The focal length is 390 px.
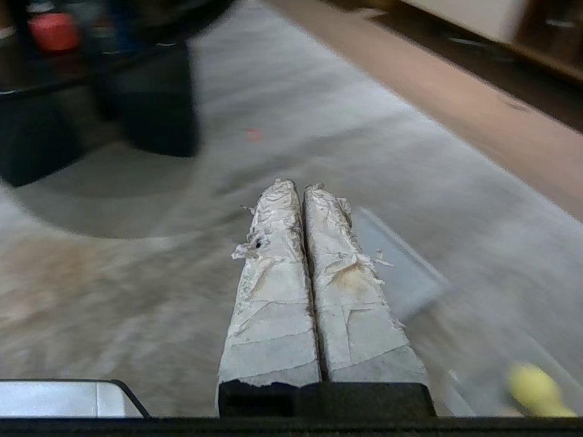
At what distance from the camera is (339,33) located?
1.70 metres

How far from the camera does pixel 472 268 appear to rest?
0.87 meters

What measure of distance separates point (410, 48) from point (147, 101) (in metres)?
1.09

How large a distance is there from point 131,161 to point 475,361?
1005 mm

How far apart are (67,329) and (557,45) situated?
1.52m

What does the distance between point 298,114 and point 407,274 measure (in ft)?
2.18

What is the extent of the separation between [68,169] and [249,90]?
0.66 metres

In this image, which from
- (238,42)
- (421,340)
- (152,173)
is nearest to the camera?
(421,340)

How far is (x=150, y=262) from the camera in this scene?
88.5 cm

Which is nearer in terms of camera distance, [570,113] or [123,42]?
[123,42]

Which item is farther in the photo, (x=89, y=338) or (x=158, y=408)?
(x=89, y=338)

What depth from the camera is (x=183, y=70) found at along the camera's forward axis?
0.91 m

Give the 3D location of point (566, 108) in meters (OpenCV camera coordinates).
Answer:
(0.858, -0.346, 1.277)

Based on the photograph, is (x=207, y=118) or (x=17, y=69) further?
(x=207, y=118)

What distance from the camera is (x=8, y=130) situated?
0.96 meters

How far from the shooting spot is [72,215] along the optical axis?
988 mm

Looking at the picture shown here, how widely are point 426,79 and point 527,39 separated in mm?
311

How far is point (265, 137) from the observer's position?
47.12 inches

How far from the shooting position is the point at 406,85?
1.40m

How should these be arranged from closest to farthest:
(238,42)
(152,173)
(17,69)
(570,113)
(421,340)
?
(17,69)
(421,340)
(152,173)
(570,113)
(238,42)

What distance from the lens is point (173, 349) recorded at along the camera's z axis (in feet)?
2.45

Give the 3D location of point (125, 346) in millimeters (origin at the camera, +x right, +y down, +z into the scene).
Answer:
(-332, 255, 752)

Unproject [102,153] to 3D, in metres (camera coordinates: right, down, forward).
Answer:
(-0.584, -0.198, 1.160)
